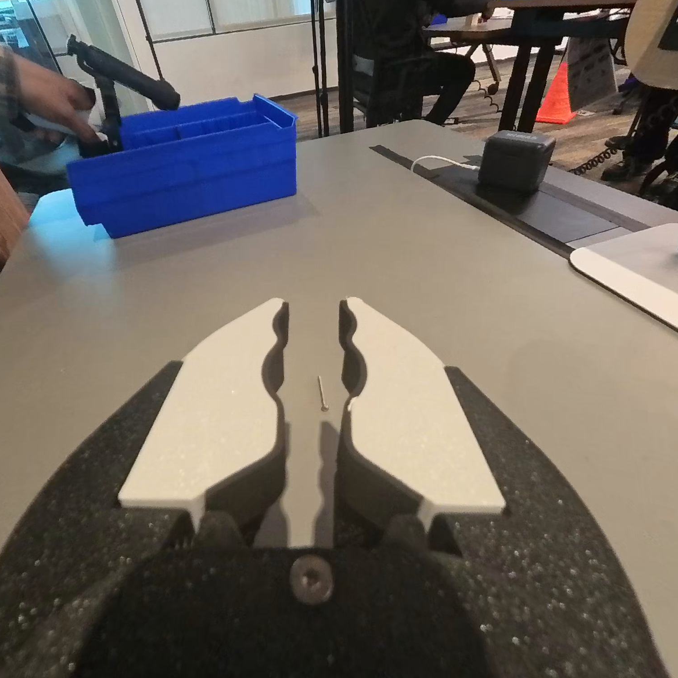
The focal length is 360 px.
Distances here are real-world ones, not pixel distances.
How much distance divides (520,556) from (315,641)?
0.03 meters

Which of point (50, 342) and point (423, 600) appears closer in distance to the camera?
point (423, 600)

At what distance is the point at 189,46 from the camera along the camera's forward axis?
3846 mm

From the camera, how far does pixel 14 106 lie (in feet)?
1.30

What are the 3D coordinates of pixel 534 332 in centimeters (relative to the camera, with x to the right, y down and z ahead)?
(15.7, -0.7, 30.6)

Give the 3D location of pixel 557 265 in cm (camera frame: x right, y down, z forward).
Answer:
(21.5, -7.5, 37.2)

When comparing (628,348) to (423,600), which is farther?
(628,348)

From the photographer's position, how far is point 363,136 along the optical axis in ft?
2.36

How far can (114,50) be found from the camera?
3466 millimetres

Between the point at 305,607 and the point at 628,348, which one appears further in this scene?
the point at 628,348

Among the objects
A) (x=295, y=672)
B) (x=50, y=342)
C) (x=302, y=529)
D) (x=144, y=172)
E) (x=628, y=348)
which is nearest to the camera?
(x=295, y=672)

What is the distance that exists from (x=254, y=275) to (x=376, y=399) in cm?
32.5

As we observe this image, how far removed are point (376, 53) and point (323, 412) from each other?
237.5 cm

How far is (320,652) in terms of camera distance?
0.144 ft

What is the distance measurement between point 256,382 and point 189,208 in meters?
0.47

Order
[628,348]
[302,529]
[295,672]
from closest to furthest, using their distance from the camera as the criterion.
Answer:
[295,672], [302,529], [628,348]

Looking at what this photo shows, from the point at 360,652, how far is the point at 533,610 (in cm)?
2.3

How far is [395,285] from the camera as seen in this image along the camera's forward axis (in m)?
0.36

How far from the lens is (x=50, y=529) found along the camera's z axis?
56 mm

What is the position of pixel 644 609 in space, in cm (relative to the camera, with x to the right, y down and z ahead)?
(13.6, 12.1, 17.7)

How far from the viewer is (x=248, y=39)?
4.04m

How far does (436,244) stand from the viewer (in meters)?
0.41
